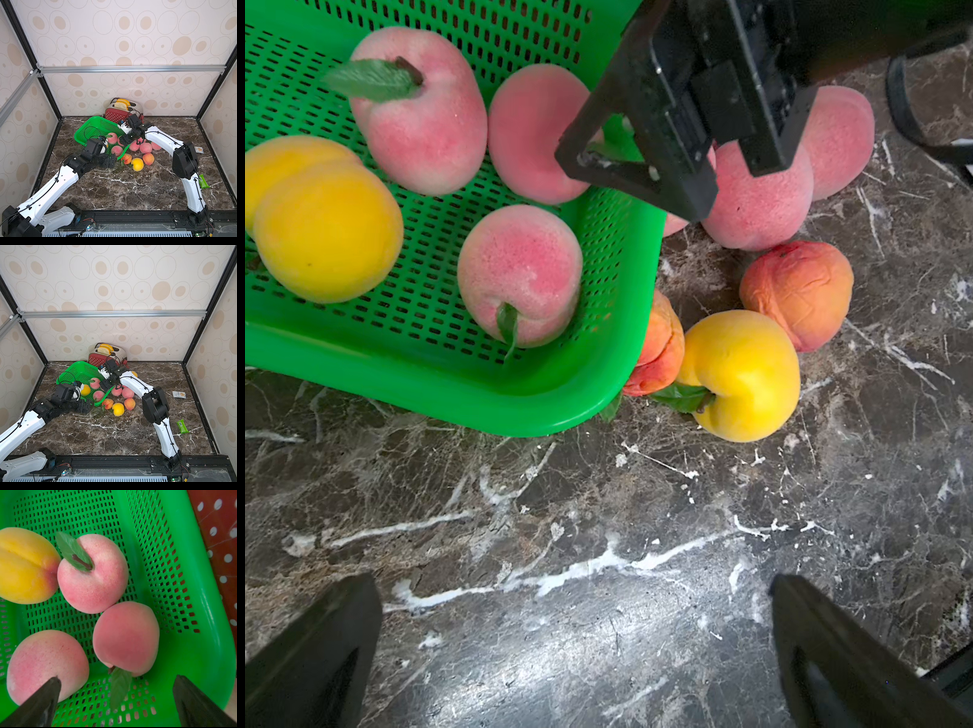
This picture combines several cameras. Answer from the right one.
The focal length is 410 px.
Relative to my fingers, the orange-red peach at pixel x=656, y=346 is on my right.
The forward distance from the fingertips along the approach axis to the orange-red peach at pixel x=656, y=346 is 16 centimetres.
